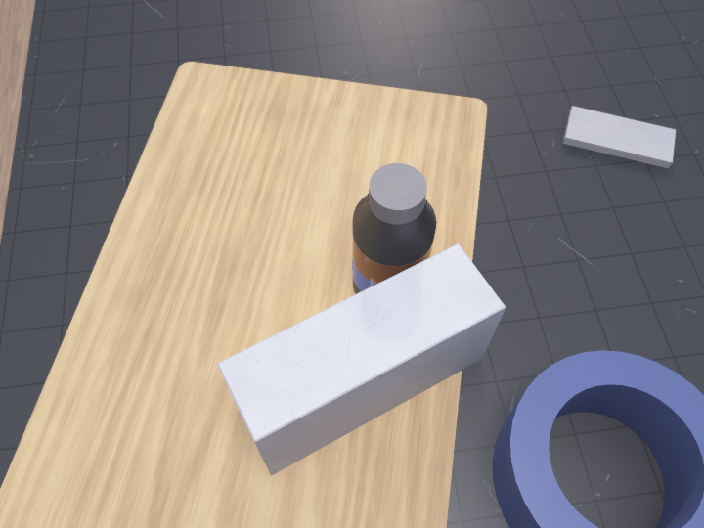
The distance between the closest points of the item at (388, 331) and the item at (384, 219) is 7 millimetres.
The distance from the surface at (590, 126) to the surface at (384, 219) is 229 millimetres.
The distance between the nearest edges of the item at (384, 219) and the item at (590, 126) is 153 millimetres.
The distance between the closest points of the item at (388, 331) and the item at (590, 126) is 165 millimetres.
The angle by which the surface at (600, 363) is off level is 0 degrees.
